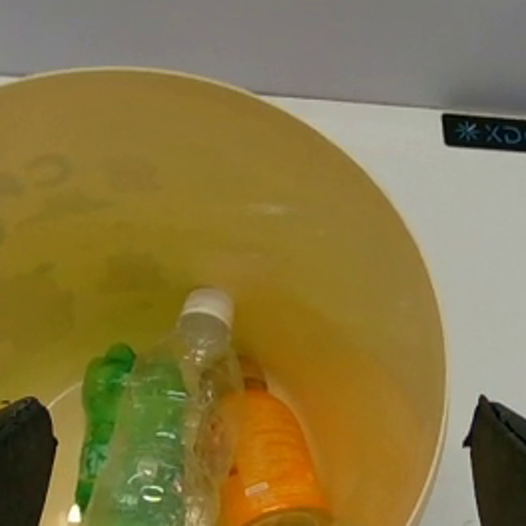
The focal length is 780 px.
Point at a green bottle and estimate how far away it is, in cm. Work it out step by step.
Pixel: (108, 369)
Edge pixels: (75, 486), (116, 344)
Size in the image = sqrt((116 - 75)^2 + (486 - 344)^2) = 148 px
Physical size: about 8.6 cm
Depth = focal length * physical size / size in the image = 780 * 8.6 / 148 = 45.3 cm
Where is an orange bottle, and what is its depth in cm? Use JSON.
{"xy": [273, 511], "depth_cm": 42.9}
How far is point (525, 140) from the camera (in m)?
0.636
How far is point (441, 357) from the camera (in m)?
0.272
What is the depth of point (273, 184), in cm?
34.1
